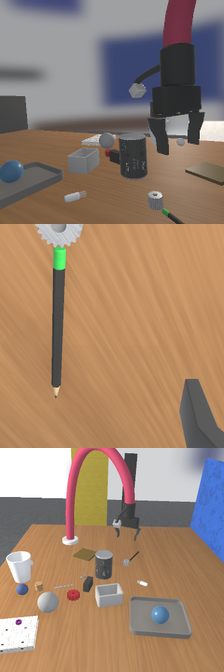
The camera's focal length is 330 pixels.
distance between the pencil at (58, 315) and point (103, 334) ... 4.1 cm
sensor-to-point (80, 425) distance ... 33.2 cm
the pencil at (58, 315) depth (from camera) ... 24.5 cm
